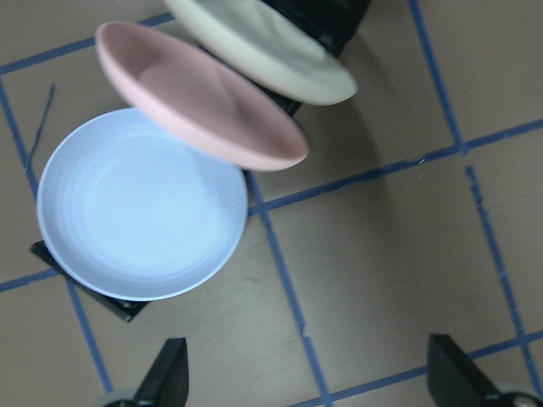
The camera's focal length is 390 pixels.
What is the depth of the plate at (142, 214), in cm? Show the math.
Actual span ≈ 20.8 cm
Edges: (48, 161), (224, 262)
Span in pixels = √((224 − 48)² + (262 − 161)²) = 203 px
Depth = focal length × actual span / span in pixels = 390 × 20.8 / 203 = 40.0 cm
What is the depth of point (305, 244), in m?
0.443
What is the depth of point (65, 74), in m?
0.434
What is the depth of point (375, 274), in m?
0.446
